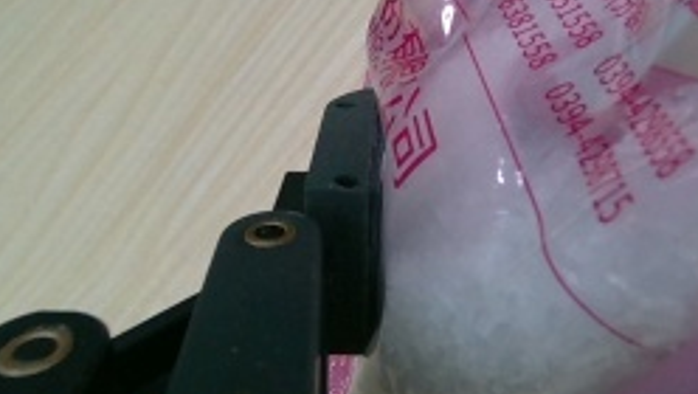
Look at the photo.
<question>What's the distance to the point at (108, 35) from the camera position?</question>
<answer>Looks like 269 millimetres.</answer>
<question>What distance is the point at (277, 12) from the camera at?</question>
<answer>Its depth is about 229 millimetres.</answer>
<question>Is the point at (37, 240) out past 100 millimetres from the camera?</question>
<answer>Yes</answer>
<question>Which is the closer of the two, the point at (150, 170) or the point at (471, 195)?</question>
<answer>It looks like the point at (471, 195) is nearer.</answer>
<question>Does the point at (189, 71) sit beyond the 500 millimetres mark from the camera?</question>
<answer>No</answer>
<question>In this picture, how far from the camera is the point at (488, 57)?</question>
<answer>It's 91 millimetres away.</answer>
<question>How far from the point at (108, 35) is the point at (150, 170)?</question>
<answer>Best guess: 85 millimetres.</answer>
